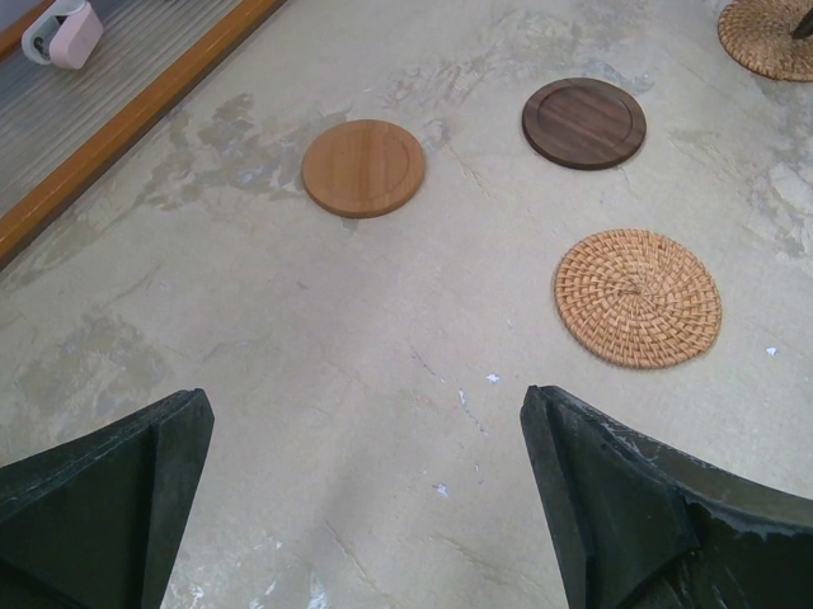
Distance from the claw tips to the coasters @ (363,170) is estimated at 11.0 inches.
